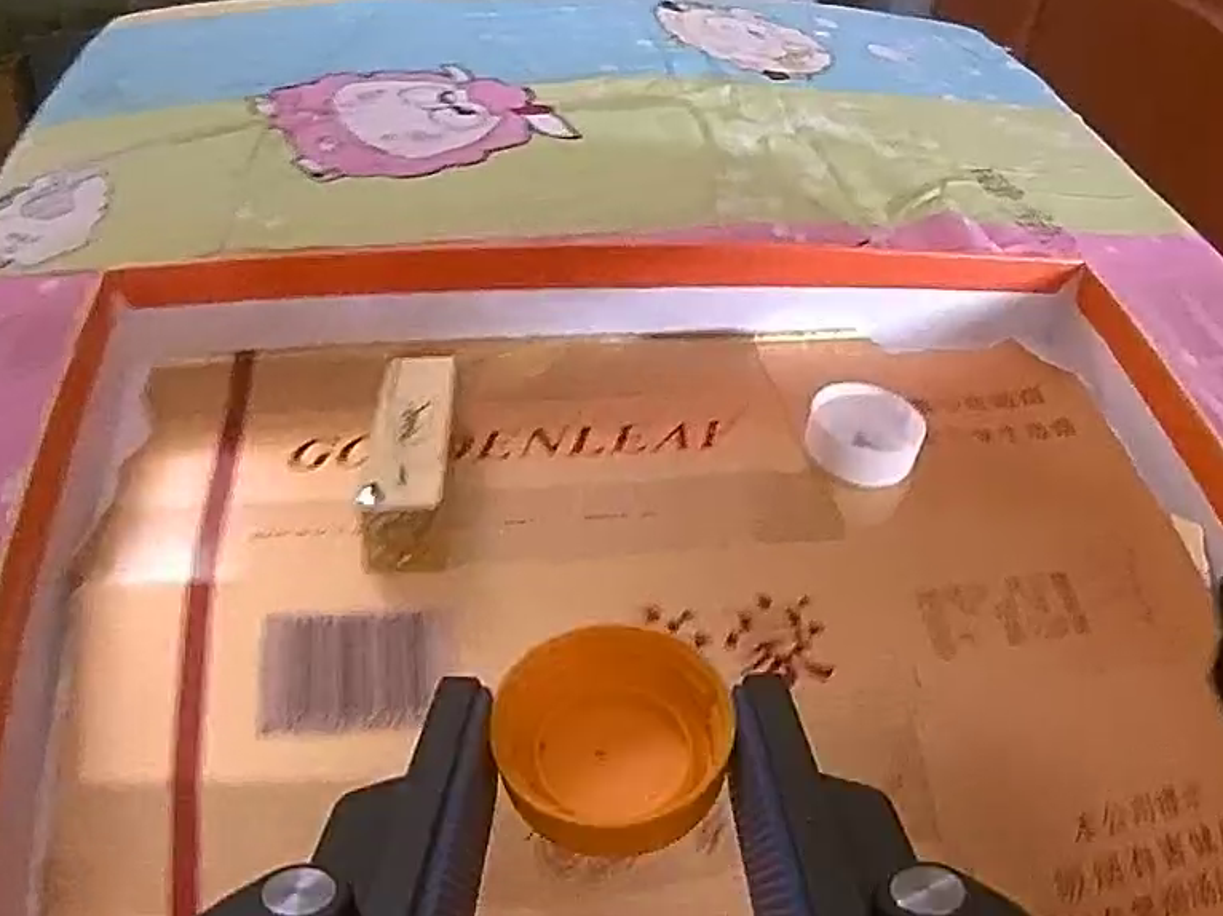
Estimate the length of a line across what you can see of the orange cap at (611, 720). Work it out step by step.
Real size ≈ 3.0 cm
Edges: (611, 624), (611, 859)
Size in pixels = 859 - 624 = 235 px
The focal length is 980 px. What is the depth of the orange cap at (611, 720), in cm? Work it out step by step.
Distance = focal length * real size / size in pixels = 980 * 3.0 / 235 = 12.5 cm
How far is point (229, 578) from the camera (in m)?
0.21
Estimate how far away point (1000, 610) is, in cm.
22.2
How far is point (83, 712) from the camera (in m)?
0.18
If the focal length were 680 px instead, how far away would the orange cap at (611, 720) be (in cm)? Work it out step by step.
Distance = focal length * real size / size in pixels = 680 * 3.0 / 235 = 8.7 cm
